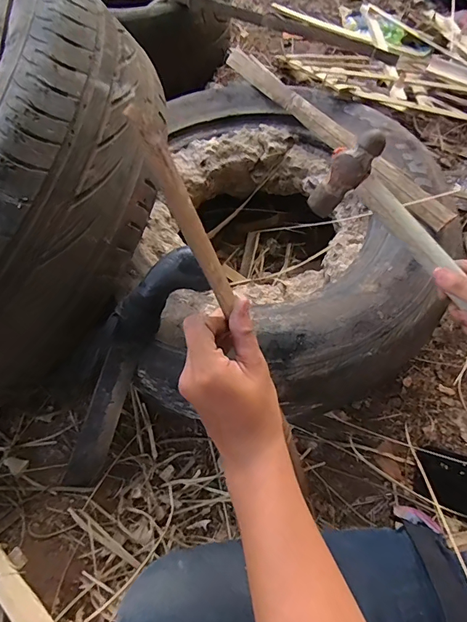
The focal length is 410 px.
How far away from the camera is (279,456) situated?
1.006 ft

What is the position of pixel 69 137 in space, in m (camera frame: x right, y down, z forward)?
(-0.151, -0.161, 0.380)

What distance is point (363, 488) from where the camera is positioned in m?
0.564

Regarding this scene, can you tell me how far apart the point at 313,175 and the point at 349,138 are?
8.1cm

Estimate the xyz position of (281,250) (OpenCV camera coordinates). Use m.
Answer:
(0.088, -0.110, 0.744)

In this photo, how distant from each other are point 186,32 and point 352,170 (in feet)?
2.471

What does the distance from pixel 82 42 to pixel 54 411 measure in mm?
493

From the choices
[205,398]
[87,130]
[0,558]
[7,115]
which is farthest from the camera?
[0,558]

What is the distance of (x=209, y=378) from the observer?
11.44 inches

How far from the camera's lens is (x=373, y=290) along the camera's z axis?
480mm

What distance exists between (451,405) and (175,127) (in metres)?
0.633

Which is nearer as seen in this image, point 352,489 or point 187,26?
point 352,489

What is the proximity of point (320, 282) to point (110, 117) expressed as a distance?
329 millimetres

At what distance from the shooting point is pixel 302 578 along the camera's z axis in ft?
0.847

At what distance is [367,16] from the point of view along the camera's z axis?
1.062 metres

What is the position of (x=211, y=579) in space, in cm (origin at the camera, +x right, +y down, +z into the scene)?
(-2.1, 25.3, 38.8)

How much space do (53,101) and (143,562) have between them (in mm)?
533

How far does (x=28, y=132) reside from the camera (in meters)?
0.359

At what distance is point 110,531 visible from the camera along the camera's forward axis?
54.3 centimetres

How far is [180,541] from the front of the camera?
21.00 inches

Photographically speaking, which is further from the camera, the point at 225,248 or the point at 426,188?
the point at 225,248

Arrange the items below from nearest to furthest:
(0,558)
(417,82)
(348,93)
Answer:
1. (0,558)
2. (348,93)
3. (417,82)

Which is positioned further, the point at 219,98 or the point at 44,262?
the point at 219,98
